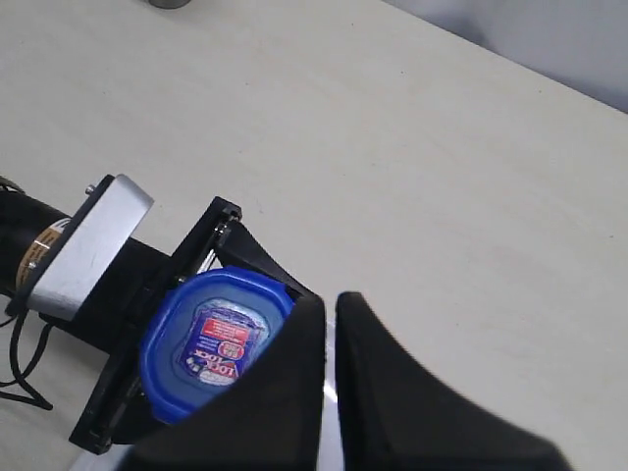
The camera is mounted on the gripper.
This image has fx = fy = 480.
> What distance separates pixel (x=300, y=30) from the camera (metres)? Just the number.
0.621
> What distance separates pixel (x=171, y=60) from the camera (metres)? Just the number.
0.588
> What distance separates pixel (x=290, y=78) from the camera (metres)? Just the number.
0.583
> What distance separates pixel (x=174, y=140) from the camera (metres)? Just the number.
0.533
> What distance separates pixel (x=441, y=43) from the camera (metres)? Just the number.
0.618
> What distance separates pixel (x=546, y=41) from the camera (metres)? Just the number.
0.570
